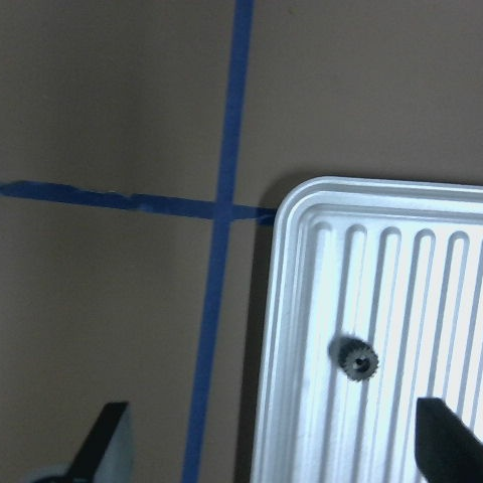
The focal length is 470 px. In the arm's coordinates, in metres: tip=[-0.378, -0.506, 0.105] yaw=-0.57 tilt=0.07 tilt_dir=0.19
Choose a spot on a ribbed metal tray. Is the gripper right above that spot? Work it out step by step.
Ribbed metal tray: pixel (475, 301)
Going straight down, the gripper lands at: (246, 329)
Offset right in the picture ≈ 0.134 m
Offset up in the picture ≈ 0.013 m
Picture right, in the arm's axes = (cos(yaw), sin(yaw)) = (cos(-0.57), sin(-0.57)) = (0.842, -0.540)
Picture up, in the arm's axes = (-sin(yaw), cos(yaw)) = (0.540, 0.842)
Move = offset right * picture right + offset up * picture up = 0.134 * (0.842, -0.540) + 0.013 * (0.540, 0.842) = (0.120, -0.061) m
Target = tip + move = (-0.378, -0.506) + (0.120, -0.061) = (-0.258, -0.567) m
Distance to move = sqrt(0.120^2 + (-0.061)^2) = 0.135 m
Lined up (within 0.02 m)? 0.135 >= 0.02, so no
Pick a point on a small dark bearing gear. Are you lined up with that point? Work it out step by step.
Small dark bearing gear: pixel (354, 359)
Going straight down, the gripper lands at: (246, 329)
Offset right in the picture ≈ 0.060 m
Offset up in the picture ≈ -0.015 m
Picture right, in the arm's axes = (cos(yaw), sin(yaw)) = (cos(-0.57), sin(-0.57)) = (0.842, -0.540)
Picture up, in the arm's axes = (-sin(yaw), cos(yaw)) = (0.540, 0.842)
Move = offset right * picture right + offset up * picture up = 0.060 * (0.842, -0.540) + (-0.015) * (0.540, 0.842) = (0.042, -0.045) m
Target = tip + move = (-0.378, -0.506) + (0.042, -0.045) = (-0.336, -0.551) m
Distance to move = sqrt(0.042^2 + (-0.045)^2) = 0.062 m
Lined up (within 0.02 m)? 0.062 >= 0.02, so no
